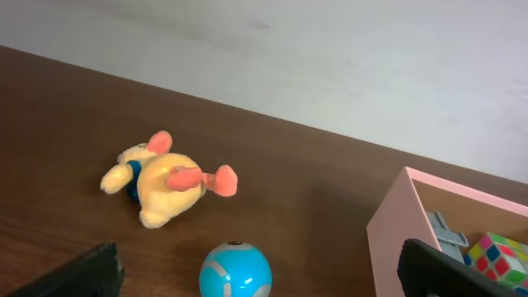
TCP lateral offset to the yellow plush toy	95 millimeters to the left
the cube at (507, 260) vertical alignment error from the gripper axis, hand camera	168 millimeters down
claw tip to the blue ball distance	134 millimeters
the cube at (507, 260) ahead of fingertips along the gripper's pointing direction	158 millimeters
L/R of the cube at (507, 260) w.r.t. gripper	Right
